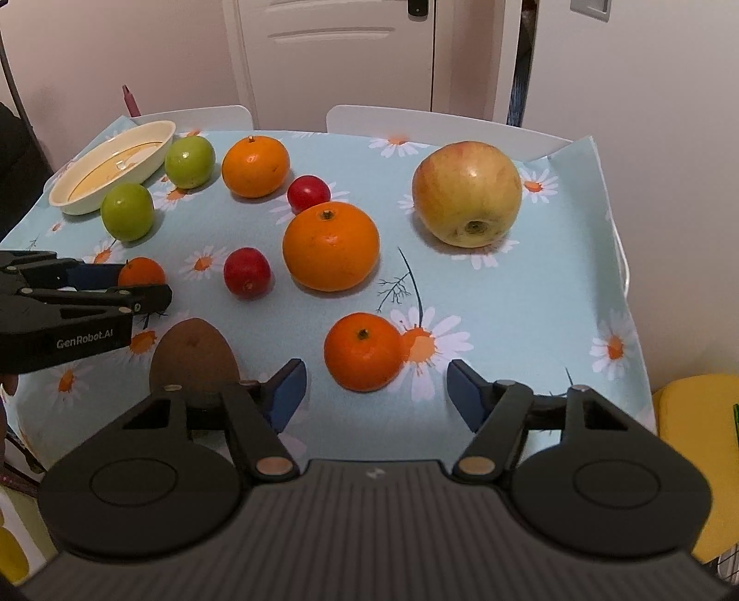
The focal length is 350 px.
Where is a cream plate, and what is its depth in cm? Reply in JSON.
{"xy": [129, 157], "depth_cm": 36.9}
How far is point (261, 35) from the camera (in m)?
1.023
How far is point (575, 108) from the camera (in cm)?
30.6
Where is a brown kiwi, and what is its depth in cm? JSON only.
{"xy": [193, 358], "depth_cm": 13.9}
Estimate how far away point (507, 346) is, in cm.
18.1
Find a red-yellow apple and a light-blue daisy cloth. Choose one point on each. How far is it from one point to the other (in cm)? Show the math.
Red-yellow apple: pixel (465, 184), depth ~ 18.8 cm
Light-blue daisy cloth: pixel (530, 307), depth ~ 19.8 cm
Gap in the image plane ~ 8.4 cm
Depth gap = 19.8 - 18.8 = 1.0 cm
Total distance = sqrt(gap in the image plane**2 + depth gap**2) = sqrt(8.4**2 + 1.0**2) = 8.5 cm
